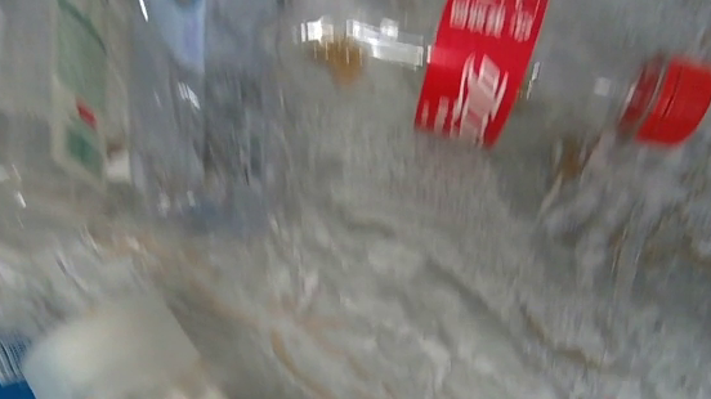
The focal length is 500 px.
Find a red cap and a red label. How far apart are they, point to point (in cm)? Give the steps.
Red cap: pixel (683, 95), depth ≈ 16.6 cm
Red label: pixel (495, 12), depth ≈ 15.9 cm
Offset in the image plane ≈ 7.0 cm
Depth offset = 16.6 - 15.9 = 0.7 cm
Straight-line distance = √(offset in the image plane² + depth offset²) = √(7.0² + 0.7²) = 7.0 cm
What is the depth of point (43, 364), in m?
0.17
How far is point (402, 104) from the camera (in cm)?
22.4
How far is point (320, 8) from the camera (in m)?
0.24
